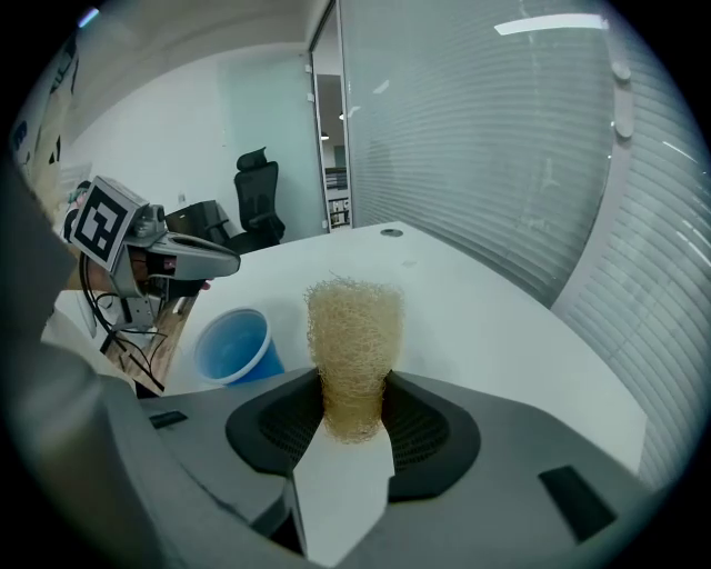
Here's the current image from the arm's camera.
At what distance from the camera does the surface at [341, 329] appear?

8.6 cm

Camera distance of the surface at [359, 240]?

43.2 cm

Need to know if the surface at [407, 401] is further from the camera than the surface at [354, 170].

No

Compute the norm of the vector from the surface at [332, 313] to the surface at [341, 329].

0.9 cm

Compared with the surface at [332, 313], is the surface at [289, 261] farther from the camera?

Yes

